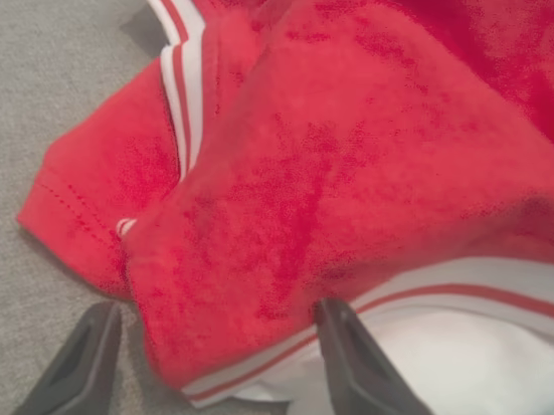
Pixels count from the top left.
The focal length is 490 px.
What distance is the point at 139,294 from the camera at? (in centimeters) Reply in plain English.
Judging by eye, the point at 139,294 is 11.0 cm from the camera.

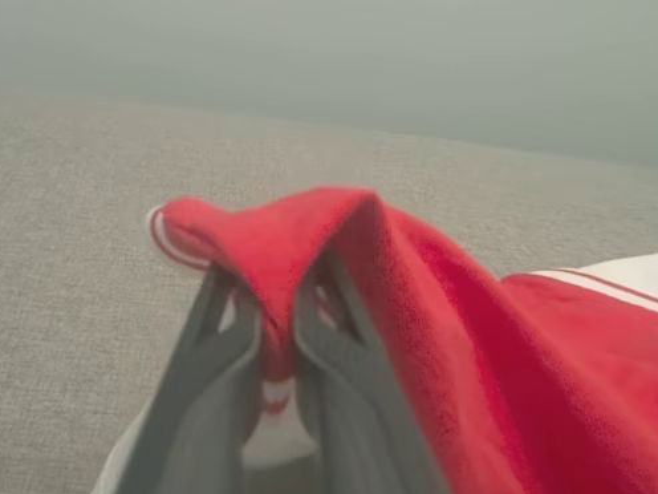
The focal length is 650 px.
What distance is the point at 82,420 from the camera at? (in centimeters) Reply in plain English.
Judging by eye, the point at 82,420 is 21.9 cm from the camera.

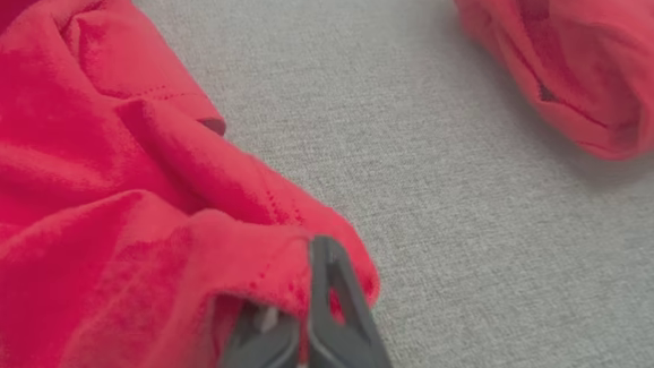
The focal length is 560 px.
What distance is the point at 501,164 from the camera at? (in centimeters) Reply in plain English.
Judging by eye, the point at 501,164 is 21.4 cm from the camera.

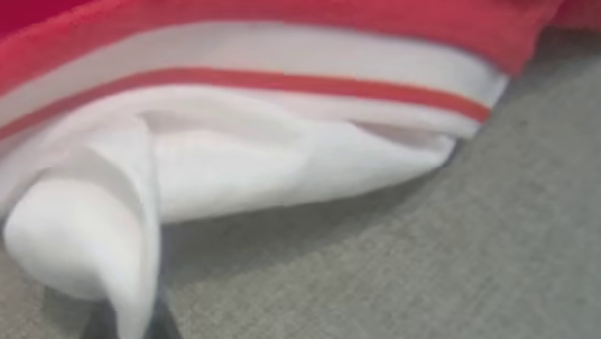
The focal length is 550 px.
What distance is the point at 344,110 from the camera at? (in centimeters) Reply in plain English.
Judging by eye, the point at 344,110 is 12.2 cm from the camera.

